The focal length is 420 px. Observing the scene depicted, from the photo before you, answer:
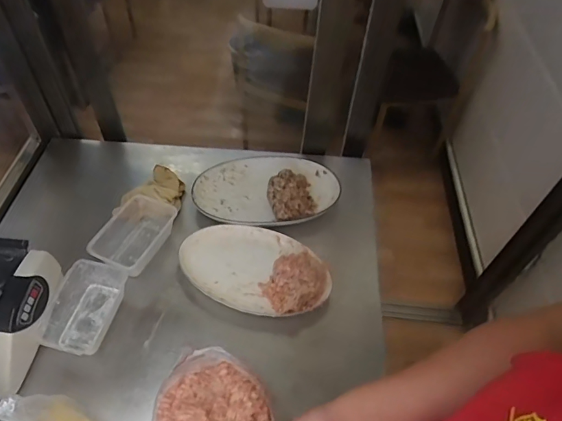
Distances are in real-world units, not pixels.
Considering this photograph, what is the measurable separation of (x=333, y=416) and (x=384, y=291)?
4.077 ft

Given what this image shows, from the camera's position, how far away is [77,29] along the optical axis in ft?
2.887

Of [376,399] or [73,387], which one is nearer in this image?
[376,399]

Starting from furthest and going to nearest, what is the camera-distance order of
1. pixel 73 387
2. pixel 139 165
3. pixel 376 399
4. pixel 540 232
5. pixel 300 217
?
pixel 540 232 > pixel 139 165 > pixel 300 217 > pixel 73 387 > pixel 376 399

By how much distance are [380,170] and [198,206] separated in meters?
1.300

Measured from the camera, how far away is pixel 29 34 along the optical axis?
2.780ft

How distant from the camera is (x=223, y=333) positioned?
719 mm

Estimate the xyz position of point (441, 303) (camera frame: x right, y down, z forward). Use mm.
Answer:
(613, 367, 1681)

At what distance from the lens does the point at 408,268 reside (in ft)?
5.844

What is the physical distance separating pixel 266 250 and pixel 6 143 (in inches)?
75.64

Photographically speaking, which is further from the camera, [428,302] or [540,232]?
[428,302]

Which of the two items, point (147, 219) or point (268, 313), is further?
point (147, 219)

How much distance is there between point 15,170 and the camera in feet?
3.371

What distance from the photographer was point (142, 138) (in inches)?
101.25

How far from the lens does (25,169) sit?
1.038 meters

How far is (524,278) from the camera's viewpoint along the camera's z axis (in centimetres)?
135.7

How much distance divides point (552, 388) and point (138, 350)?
0.589 m

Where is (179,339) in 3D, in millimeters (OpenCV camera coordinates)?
(-179, 227, 702)

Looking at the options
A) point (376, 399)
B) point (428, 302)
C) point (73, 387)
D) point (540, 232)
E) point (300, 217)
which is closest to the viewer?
point (376, 399)

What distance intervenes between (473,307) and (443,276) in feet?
0.795

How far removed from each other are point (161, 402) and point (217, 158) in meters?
0.608

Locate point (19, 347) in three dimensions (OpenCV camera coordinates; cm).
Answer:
(-40.2, 21.0, 58.7)

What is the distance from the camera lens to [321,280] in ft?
2.421
